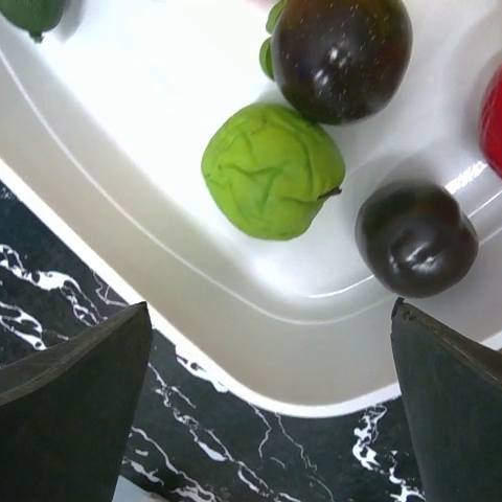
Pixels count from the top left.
Input: Suppose a robot drags the dark plum a little to the left. Relative to the image, is that toward the centre or away from the centre?
Output: Toward the centre
Input: Would sliding the green fruit near column 271, row 170 a little leftward in the image bring it nearer to the dark plum?
Output: No
